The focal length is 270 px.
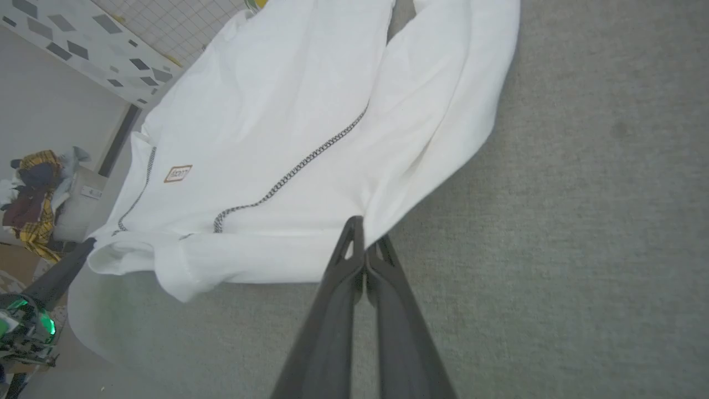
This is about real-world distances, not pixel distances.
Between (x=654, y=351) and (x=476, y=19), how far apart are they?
0.570 ft

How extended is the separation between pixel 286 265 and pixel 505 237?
11.1cm

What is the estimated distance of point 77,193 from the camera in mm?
1298

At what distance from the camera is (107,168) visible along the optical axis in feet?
5.726

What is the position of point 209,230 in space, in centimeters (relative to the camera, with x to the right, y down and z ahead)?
(-11.0, 2.4, 20.5)

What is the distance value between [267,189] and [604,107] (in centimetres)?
20.4

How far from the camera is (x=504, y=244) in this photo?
132 millimetres

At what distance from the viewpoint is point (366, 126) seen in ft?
0.561

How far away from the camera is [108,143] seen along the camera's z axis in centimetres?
176.0

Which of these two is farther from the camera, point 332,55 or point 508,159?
point 332,55

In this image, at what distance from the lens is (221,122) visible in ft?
0.913

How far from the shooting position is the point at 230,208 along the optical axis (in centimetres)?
21.0

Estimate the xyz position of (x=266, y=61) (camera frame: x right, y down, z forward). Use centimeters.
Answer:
(-8.7, -13.7, 26.9)

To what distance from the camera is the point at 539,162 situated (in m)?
0.135

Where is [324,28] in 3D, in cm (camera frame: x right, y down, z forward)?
(-2.6, -14.9, 23.7)

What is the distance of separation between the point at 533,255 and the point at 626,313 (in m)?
0.038

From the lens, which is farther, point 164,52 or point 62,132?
point 62,132

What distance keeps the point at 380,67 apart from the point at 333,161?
0.226 ft

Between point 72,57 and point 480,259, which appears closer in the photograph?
point 480,259

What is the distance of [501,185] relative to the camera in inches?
5.53

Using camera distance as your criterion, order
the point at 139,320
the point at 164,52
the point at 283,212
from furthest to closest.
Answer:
1. the point at 164,52
2. the point at 139,320
3. the point at 283,212

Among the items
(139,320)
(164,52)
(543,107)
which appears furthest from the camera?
(164,52)

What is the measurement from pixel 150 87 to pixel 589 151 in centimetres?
176.3
